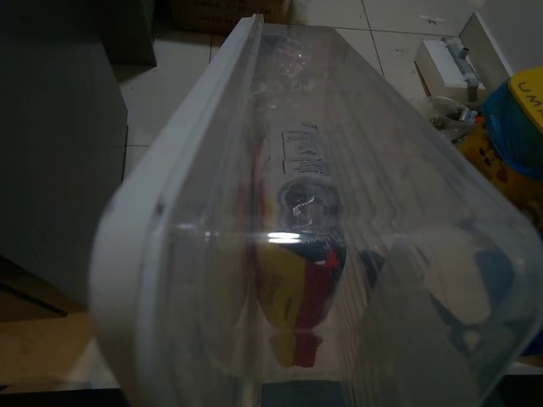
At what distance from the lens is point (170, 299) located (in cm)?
12.3

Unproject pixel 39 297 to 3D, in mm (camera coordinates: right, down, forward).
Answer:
(-370, 153, 528)

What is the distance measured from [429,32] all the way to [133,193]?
1418 millimetres

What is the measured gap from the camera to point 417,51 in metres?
1.122

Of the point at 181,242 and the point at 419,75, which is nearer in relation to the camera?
the point at 181,242

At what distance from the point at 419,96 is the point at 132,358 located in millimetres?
1142

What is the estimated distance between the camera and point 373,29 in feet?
4.034

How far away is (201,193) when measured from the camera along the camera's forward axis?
9.1 centimetres

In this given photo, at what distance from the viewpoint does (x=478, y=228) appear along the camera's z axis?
9.1 cm

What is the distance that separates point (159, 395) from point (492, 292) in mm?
112

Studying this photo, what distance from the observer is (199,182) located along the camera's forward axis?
0.302ft

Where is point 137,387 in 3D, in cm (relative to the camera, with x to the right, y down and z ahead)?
(-4.7, 6.3, 11.4)

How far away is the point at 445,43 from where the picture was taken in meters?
1.073

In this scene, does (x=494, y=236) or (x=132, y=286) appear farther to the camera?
(x=132, y=286)

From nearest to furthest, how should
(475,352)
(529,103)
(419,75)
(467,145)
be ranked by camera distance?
(475,352) < (529,103) < (467,145) < (419,75)

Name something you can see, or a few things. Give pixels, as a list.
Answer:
- clear plastic fridge bin [255, 195]
- bottle [297, 255]

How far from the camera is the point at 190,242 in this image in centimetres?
12.7

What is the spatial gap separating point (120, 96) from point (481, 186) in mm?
894
